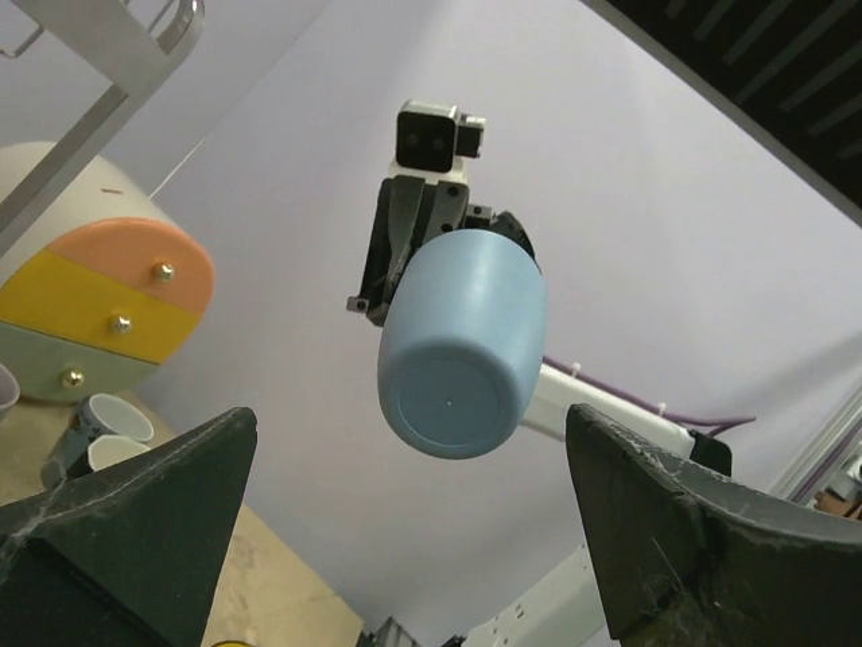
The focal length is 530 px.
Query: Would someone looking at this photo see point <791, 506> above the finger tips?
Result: No.
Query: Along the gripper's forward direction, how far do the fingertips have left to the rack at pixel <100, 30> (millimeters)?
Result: 177 millimeters.
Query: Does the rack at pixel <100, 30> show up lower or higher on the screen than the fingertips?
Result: Higher.
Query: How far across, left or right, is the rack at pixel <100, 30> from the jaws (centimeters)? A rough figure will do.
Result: 14 centimeters left.
